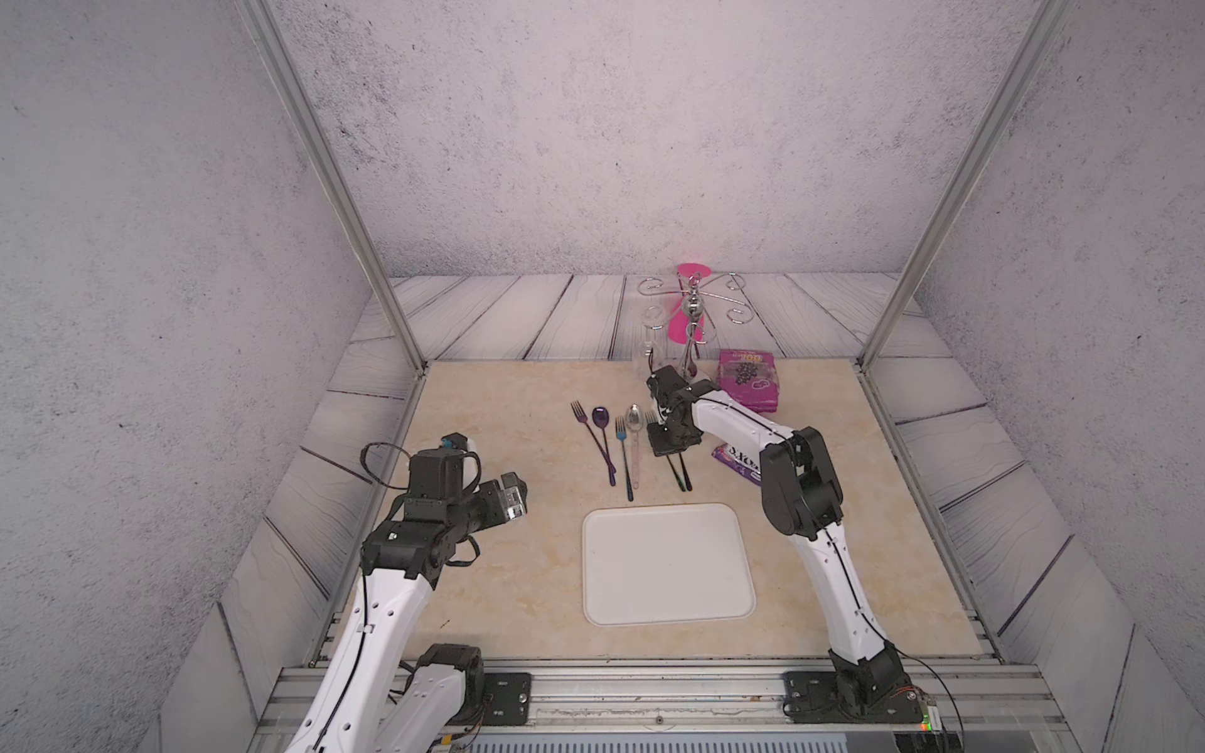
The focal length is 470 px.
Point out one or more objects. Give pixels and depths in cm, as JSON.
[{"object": "silver spoon pink handle", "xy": [631, 418], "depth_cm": 109.4}, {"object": "purple spoon dark handle", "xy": [600, 415], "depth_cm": 110.9}, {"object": "purple fork", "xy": [577, 409], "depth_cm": 112.9}]
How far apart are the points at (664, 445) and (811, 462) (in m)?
0.346
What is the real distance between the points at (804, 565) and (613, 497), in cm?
42.1
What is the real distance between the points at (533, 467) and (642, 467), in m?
0.238
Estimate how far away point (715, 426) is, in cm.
74.5
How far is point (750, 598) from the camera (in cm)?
84.5
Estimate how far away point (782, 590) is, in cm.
85.7
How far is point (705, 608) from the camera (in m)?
0.832
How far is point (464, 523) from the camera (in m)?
0.619
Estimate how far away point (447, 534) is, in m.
0.545
